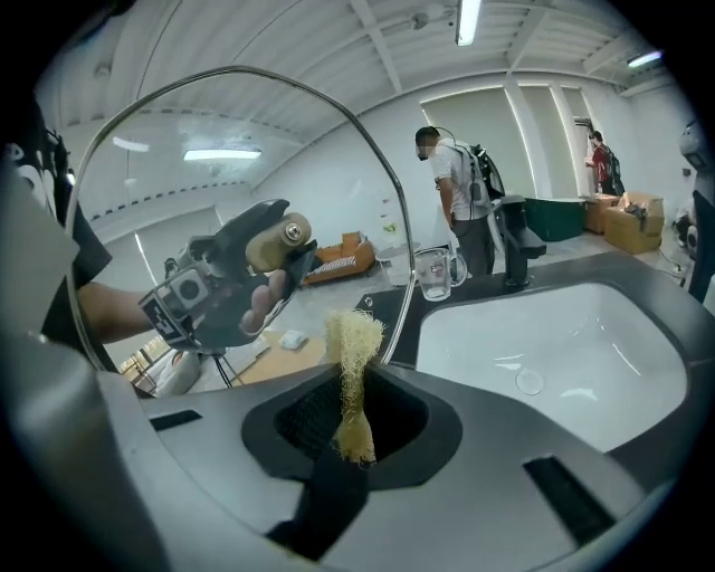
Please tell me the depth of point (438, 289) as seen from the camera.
34.6 cm.
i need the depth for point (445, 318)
30.5 cm.
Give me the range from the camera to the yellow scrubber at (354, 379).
9.3 cm.
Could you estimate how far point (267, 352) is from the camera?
95.2 cm.
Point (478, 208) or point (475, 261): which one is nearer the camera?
Point (478, 208).
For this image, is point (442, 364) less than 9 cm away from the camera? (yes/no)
No.
